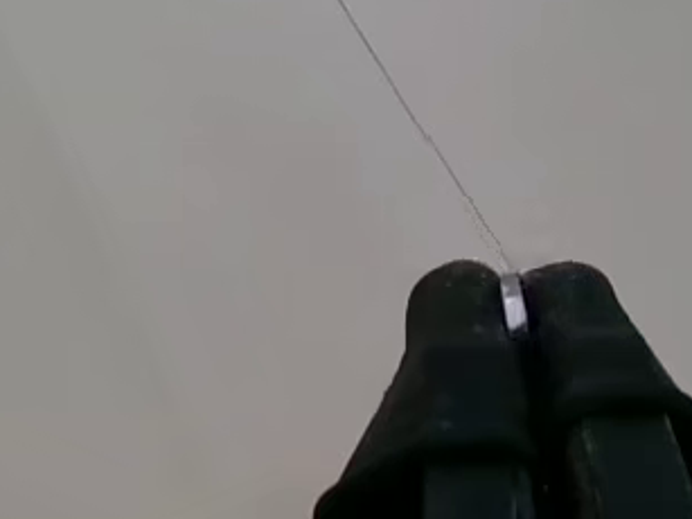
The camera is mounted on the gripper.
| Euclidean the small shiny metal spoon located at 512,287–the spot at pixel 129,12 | 21.8 centimetres |
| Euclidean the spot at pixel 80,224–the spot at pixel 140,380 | 4.5 centimetres |
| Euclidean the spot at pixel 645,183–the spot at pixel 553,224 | 6.1 centimetres |
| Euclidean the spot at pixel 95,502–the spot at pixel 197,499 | 2.0 centimetres |
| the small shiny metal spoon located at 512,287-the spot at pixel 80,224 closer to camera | the small shiny metal spoon located at 512,287 |
